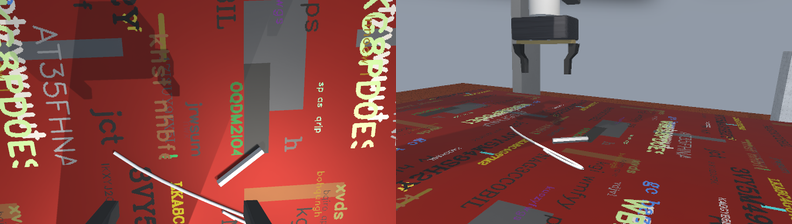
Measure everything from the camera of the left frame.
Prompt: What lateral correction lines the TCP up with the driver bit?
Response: right: 5.6 cm

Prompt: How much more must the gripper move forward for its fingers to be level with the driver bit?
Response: 10.5 cm

